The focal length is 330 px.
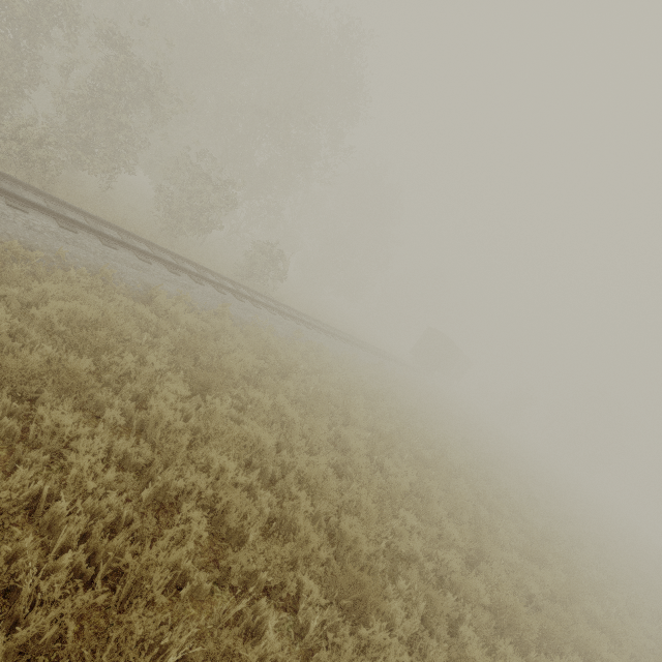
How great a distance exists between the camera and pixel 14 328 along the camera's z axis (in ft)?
16.0

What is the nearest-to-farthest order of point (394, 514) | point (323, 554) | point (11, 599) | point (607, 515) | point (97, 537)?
point (11, 599) < point (97, 537) < point (323, 554) < point (394, 514) < point (607, 515)

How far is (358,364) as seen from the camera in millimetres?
19578

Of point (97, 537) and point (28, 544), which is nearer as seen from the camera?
point (28, 544)

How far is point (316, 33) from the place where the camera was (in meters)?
20.9

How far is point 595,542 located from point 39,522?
20.2 m

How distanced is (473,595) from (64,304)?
8767 mm

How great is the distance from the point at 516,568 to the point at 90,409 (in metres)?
9.56

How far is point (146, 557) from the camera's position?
115 inches

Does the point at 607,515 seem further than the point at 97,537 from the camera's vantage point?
Yes

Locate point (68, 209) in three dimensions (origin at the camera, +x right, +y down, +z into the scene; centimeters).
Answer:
(-766, -355, 966)

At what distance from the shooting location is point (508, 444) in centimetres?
2962

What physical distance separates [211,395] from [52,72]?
2414cm

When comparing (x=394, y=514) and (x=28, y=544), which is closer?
(x=28, y=544)

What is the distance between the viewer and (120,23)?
1706cm

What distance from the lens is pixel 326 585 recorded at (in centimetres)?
443

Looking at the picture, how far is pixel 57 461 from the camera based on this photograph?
3793mm

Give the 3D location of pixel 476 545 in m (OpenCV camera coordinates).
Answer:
(3.20, 4.73, 7.29)

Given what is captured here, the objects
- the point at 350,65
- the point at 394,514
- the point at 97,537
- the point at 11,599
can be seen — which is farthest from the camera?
the point at 350,65

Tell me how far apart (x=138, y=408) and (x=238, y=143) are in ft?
68.3

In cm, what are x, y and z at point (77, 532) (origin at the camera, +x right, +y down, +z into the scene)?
(-233, 185, 304)
